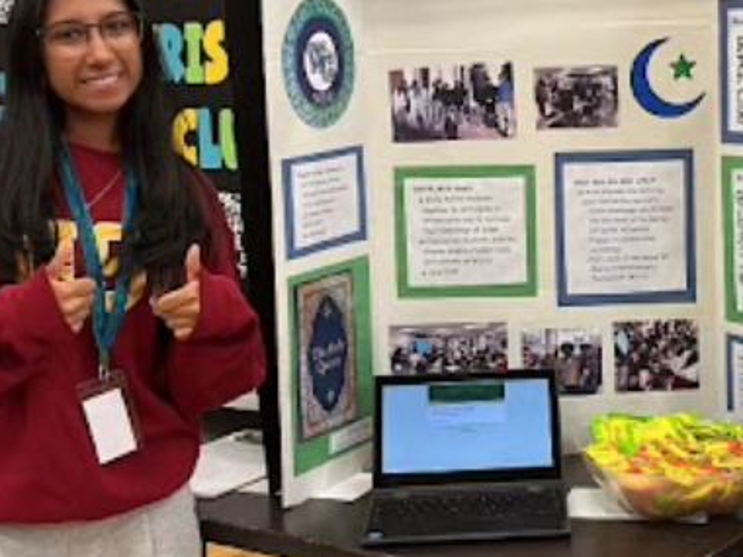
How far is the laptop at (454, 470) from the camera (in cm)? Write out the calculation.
Opposite edges: (373, 458), (562, 458)
Actual span: about 31.2 cm
Span in pixels = 562 - 373 = 189 px
Focal length: about 1600 px
Depth = focal length * actual span / span in pixels = 1600 * 31.2 / 189 = 264.1 cm
